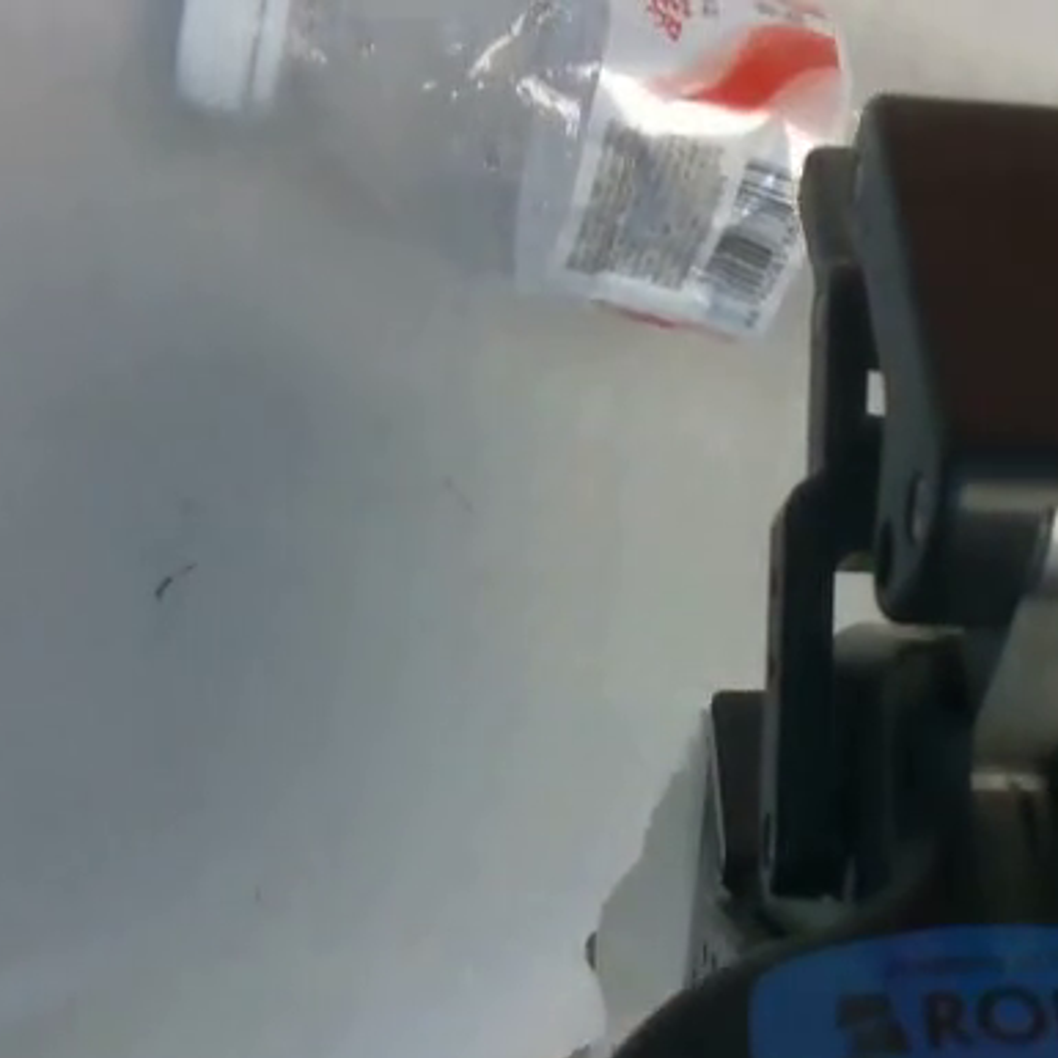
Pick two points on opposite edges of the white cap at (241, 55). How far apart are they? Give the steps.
Physical size ≈ 1.8 cm
Edges: (180, 51), (281, 58)
Apparent size = √((281 − 180)² + (58 − 51)²) = 101 px
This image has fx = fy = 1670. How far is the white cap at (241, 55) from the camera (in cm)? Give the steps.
Depth = focal length × physical size / apparent size = 1670 × 1.8 / 101 = 29.8 cm
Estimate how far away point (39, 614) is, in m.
0.443
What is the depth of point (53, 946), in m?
0.530
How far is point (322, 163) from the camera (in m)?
0.369
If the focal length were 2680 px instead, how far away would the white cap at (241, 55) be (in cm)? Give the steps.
Depth = focal length × physical size / apparent size = 2680 × 1.8 / 101 = 47.8 cm
